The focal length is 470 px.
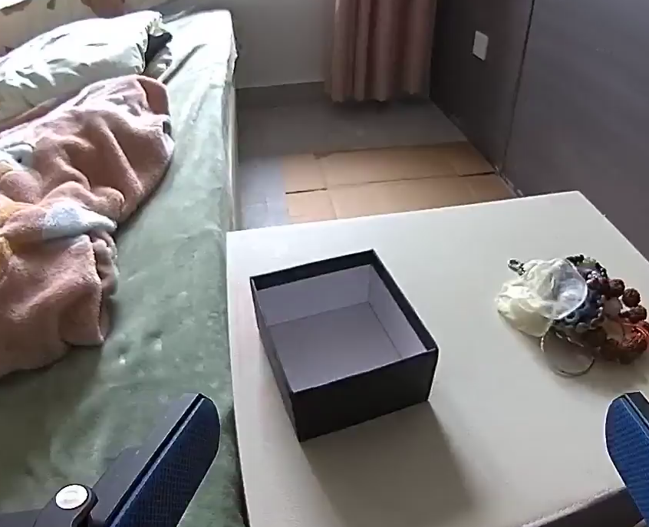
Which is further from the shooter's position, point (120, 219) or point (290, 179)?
point (290, 179)

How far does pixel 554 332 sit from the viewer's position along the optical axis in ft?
1.21

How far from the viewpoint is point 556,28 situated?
3.211 ft

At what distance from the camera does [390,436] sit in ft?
1.01

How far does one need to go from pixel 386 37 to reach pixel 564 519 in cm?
168.6

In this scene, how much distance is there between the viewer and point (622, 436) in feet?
0.29

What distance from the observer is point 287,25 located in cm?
167.0

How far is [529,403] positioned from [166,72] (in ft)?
3.05

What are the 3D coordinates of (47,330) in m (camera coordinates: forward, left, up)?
(0.346, 0.236, -0.055)

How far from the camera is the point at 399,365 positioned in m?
0.29

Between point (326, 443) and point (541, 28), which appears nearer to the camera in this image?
point (326, 443)

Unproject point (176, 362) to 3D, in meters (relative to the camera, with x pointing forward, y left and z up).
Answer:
(0.366, 0.122, -0.079)

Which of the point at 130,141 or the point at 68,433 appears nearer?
the point at 68,433

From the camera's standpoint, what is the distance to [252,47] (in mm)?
1707

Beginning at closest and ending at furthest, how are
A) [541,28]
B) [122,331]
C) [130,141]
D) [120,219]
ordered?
1. [122,331]
2. [120,219]
3. [130,141]
4. [541,28]

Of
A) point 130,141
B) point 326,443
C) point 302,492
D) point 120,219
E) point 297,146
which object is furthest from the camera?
point 297,146

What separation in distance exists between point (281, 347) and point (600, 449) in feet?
0.83

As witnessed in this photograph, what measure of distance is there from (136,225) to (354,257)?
0.28 m

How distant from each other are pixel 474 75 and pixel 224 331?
1.41 m

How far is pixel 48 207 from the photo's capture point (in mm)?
405

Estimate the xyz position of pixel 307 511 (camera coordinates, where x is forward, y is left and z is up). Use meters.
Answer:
(0.268, 0.016, -0.154)

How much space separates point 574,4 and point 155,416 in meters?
1.16

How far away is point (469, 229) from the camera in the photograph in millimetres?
488
